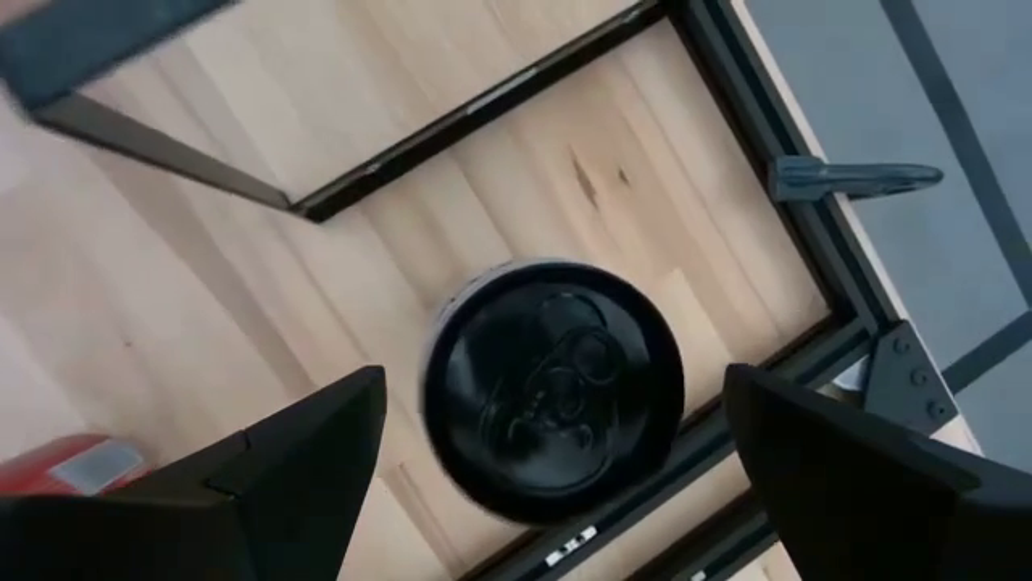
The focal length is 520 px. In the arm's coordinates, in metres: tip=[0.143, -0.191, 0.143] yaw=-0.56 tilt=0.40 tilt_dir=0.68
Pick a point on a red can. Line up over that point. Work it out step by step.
Red can: at (84, 465)
Where the gripper would land: (564, 382)
Offset right in the image ≈ -0.170 m
Offset up in the image ≈ -0.050 m
Image right, in the arm's axes = (cos(yaw), sin(yaw)) = (cos(-0.56), sin(-0.56)) = (0.847, -0.531)
Image up, in the arm's axes = (-sin(yaw), cos(yaw)) = (0.531, 0.847)
Move = offset right × image right + offset up × image up = -0.170 × (0.847, -0.531) + (-0.050) × (0.531, 0.847) = (-0.171, 0.048) m
Target = tip + move = (0.143, -0.191) + (-0.171, 0.048) = (-0.028, -0.143) m
Distance to move = √((-0.171)² + 0.048²) = 0.178 m
Lined up before moving (within 0.02 m)? 0.178 ≥ 0.02, so no
